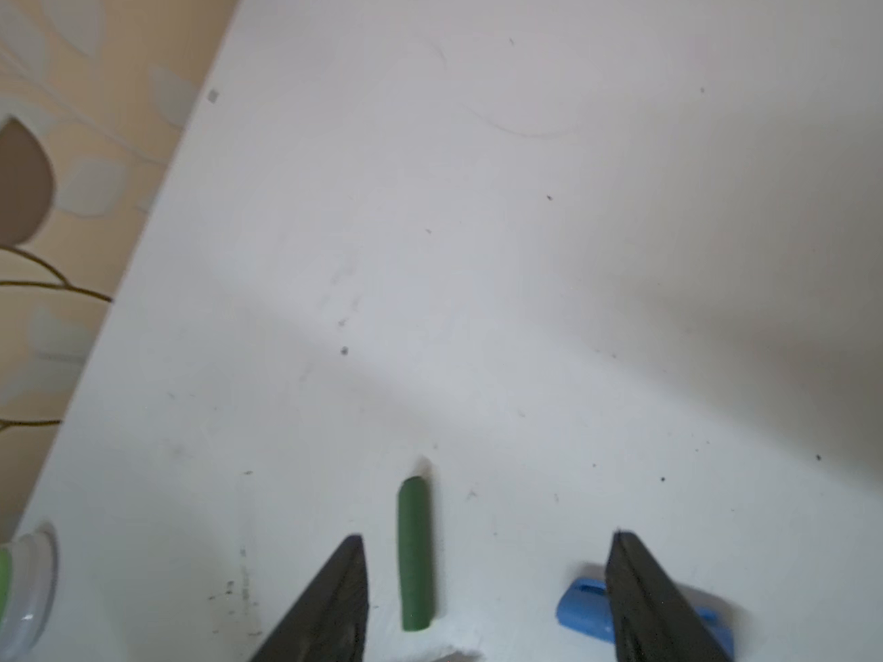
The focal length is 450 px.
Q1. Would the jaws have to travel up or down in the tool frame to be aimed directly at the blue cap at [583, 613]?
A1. down

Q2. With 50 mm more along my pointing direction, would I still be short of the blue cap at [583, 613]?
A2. Nope.

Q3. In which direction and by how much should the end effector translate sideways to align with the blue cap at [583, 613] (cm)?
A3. right by 3.5

